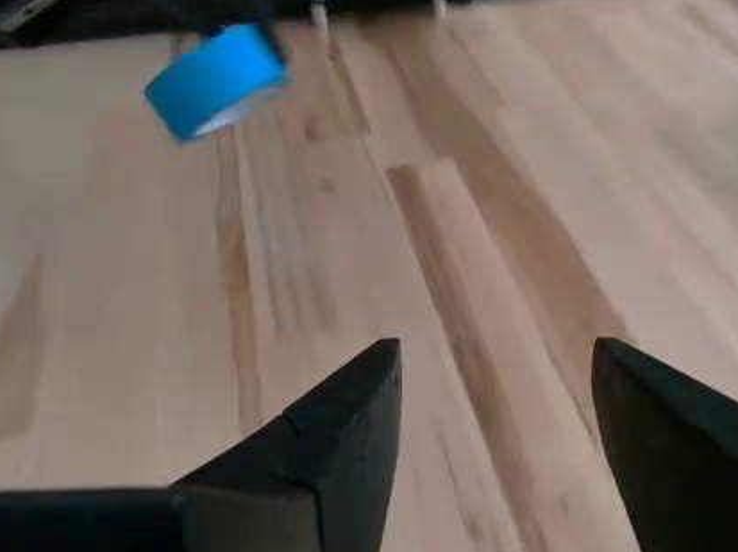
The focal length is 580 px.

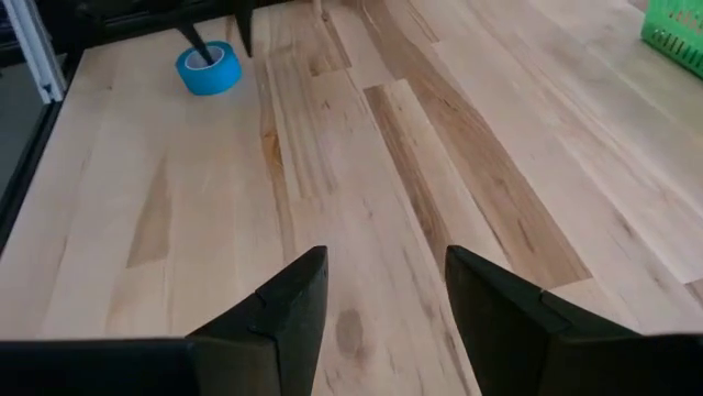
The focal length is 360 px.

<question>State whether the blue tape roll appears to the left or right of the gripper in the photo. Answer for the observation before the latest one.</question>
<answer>Left</answer>
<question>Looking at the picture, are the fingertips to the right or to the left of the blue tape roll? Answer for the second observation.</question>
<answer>Right</answer>
